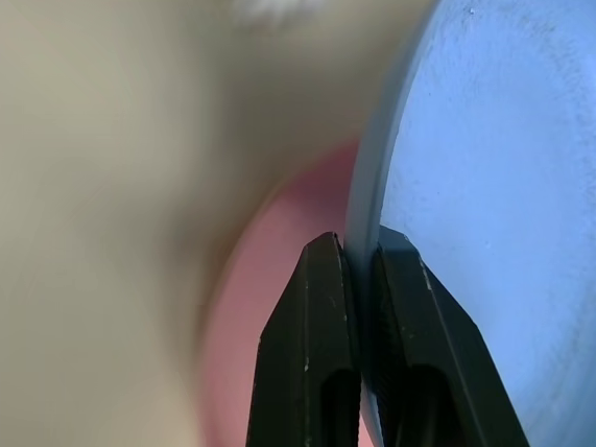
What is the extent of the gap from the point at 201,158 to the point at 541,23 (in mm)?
130

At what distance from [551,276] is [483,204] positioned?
0.06 metres

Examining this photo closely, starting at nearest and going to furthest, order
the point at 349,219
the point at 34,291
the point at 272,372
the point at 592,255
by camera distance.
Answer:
1. the point at 272,372
2. the point at 349,219
3. the point at 34,291
4. the point at 592,255

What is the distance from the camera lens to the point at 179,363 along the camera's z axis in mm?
154

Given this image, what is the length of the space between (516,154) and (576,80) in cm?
4.7

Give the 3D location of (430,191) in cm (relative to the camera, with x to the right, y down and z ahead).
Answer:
(3.9, -0.9, 12.0)

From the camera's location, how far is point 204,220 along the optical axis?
160 mm

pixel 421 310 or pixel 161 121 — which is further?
pixel 161 121

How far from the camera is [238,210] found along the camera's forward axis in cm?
16.7

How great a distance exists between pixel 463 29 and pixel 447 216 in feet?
0.18

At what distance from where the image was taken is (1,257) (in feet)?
0.41

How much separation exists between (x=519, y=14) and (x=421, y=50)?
0.07 metres

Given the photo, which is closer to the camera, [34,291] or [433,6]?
[433,6]

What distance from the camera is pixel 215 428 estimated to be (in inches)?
6.17

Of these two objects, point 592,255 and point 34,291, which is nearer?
point 34,291

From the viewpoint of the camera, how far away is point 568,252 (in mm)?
177

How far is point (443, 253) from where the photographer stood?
125 mm

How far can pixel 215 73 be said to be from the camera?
163 mm

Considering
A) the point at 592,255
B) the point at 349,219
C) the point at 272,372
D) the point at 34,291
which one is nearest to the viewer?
the point at 272,372

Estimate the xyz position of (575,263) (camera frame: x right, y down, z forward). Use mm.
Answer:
(124, 18, 181)

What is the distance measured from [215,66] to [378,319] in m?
0.13

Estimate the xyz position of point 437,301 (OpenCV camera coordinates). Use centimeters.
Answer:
(2.4, 1.3, 6.9)

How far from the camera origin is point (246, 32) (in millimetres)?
169
